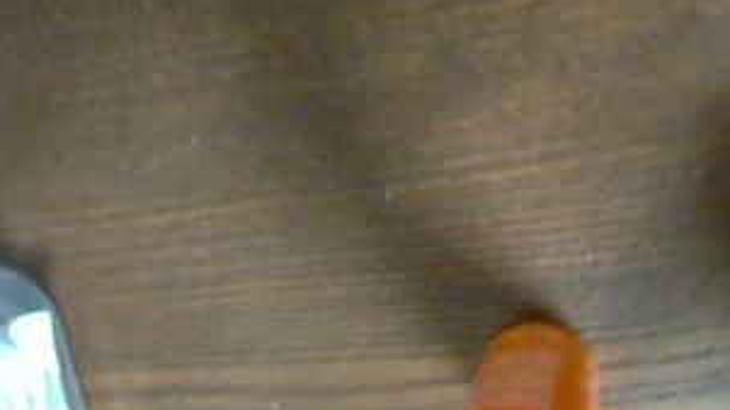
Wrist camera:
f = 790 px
Please tell me whether pixel (42,321) or pixel (425,57) is farther from the camera. Tell me briefly.

Pixel (42,321) lies farther out.

How much is the distance from pixel (297,13) to pixel (42,321)? Tell me briefly.

~3.9 inches

Pixel (706,30) vs pixel (297,13), which is nearer the lens? Tell me briefly.

Pixel (706,30), I think.

Could you estimate how far pixel (384,71) is from the camera? Tell me briefly.

Depth: 7.0 inches.

